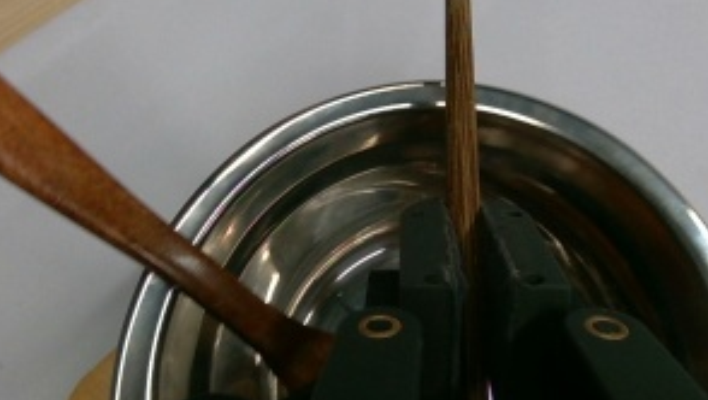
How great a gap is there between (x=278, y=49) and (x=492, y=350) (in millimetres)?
149

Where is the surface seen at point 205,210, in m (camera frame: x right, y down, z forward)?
(-0.032, 0.002, 0.120)

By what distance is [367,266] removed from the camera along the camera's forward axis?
16.5cm

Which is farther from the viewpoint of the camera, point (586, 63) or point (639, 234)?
point (586, 63)

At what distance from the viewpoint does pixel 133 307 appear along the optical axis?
110 mm

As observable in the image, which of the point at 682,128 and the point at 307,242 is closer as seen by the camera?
the point at 307,242

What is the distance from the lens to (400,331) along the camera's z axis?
0.07 meters

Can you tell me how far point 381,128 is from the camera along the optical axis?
0.428 feet

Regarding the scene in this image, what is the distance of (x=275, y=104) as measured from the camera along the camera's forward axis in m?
0.19

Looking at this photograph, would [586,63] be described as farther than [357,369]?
Yes

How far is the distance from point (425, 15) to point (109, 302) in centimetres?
14.9

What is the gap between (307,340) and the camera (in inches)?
3.70

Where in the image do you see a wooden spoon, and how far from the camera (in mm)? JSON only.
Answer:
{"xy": [49, 165], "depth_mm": 104}

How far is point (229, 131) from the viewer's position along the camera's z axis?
0.18 m

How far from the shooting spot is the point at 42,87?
190mm

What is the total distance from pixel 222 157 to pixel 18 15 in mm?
118

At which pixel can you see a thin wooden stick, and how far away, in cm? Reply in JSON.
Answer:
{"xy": [458, 100], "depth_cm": 10.7}

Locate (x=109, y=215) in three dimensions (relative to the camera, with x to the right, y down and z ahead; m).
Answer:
(-0.046, 0.003, 0.106)

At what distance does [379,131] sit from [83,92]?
116 millimetres

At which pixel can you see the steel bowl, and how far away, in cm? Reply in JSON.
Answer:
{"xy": [627, 232], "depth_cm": 12.7}
